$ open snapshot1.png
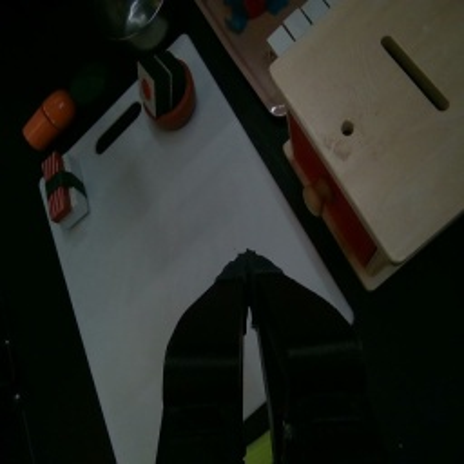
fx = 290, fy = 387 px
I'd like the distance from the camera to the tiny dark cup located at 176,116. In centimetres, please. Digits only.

33.1

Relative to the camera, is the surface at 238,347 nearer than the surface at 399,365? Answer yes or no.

Yes.

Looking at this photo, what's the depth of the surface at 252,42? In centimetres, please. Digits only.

34.1

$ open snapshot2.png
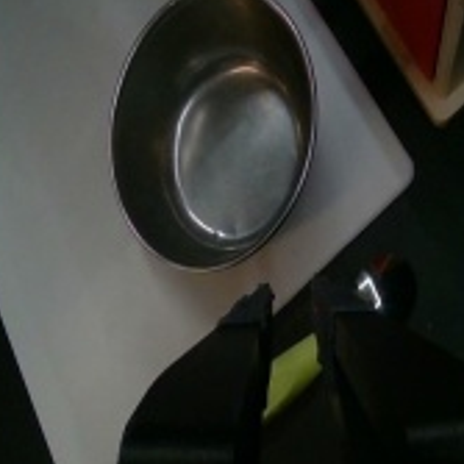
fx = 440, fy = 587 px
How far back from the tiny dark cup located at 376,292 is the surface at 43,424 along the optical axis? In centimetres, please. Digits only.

7.7

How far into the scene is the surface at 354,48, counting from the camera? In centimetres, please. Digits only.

24.8

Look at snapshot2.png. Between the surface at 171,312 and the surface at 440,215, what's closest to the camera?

surface at 440,215

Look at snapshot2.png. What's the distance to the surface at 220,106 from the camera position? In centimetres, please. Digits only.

26.3

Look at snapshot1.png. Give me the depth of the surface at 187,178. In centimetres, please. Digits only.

33.8

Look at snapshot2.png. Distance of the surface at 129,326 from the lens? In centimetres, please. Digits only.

27.5

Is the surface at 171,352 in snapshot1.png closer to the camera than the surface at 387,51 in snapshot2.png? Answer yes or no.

Yes.

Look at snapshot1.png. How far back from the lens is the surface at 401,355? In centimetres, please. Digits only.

24.0

